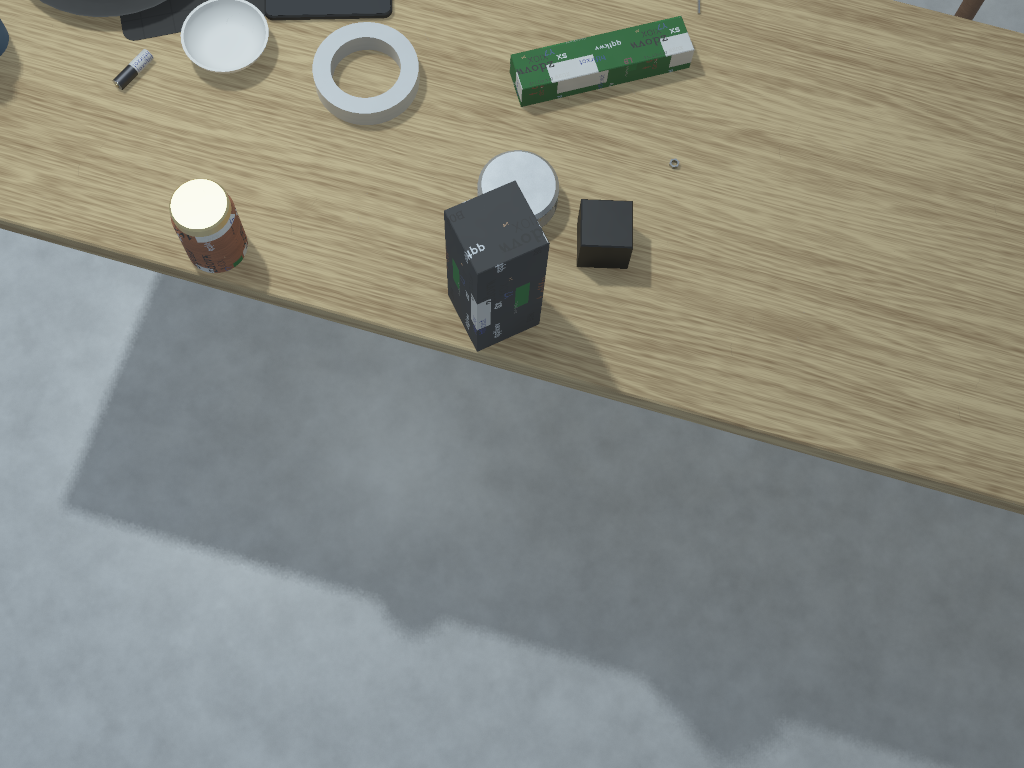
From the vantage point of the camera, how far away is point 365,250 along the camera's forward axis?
1324mm

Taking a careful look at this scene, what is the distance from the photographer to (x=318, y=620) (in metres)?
1.802

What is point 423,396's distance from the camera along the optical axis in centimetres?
191.5

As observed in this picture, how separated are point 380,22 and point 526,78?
0.189 meters

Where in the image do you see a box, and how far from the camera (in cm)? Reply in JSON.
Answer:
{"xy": [601, 61], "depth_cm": 136.4}

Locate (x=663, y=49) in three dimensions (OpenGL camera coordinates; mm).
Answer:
(164, 362, -1371)

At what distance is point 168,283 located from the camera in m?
1.964

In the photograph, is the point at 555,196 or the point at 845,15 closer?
the point at 555,196

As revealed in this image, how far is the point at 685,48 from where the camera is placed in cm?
137.2

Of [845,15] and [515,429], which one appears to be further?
[515,429]

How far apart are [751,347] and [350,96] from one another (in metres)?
0.501

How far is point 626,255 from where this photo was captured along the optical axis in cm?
129.2

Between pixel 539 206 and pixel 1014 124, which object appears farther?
pixel 1014 124

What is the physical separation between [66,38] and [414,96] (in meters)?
0.391

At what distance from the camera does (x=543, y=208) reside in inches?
51.43

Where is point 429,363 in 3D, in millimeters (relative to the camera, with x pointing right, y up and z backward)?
(-126, 31, -1933)

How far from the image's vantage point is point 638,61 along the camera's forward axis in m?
1.365

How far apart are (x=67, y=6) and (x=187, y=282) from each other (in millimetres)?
631
